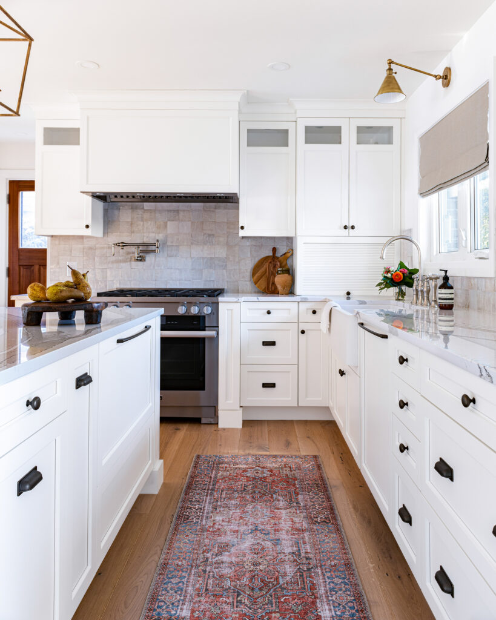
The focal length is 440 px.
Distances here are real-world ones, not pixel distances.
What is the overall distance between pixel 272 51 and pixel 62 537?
2.66 metres

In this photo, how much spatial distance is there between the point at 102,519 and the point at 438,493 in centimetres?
104

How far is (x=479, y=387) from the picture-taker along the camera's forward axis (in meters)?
0.95

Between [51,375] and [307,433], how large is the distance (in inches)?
90.7

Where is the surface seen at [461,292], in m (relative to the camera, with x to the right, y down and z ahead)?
(1.19, -0.10, 2.43)

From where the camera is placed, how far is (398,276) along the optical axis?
8.91 feet

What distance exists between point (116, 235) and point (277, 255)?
4.69ft

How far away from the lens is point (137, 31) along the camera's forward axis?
2391 mm

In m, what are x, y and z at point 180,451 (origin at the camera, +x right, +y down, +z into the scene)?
(-0.42, 0.88, 2.70)

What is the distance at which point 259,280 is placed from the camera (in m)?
3.74

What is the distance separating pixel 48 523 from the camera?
103 centimetres

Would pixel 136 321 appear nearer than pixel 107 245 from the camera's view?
Yes

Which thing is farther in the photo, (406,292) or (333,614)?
(406,292)

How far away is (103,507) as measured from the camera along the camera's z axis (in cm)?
143

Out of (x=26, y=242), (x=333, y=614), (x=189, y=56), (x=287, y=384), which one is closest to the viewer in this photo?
(x=333, y=614)

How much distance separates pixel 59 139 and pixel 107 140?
1.81 feet

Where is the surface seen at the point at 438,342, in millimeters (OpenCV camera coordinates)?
(541, 94, 1236)

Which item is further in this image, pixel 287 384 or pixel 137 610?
pixel 287 384

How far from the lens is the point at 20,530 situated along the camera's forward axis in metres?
0.90

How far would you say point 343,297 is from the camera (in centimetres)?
337

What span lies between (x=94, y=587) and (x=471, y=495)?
1.27 meters

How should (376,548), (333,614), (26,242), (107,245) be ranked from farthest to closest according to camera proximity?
(26,242) > (107,245) > (376,548) > (333,614)

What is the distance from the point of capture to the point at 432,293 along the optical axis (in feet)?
8.45
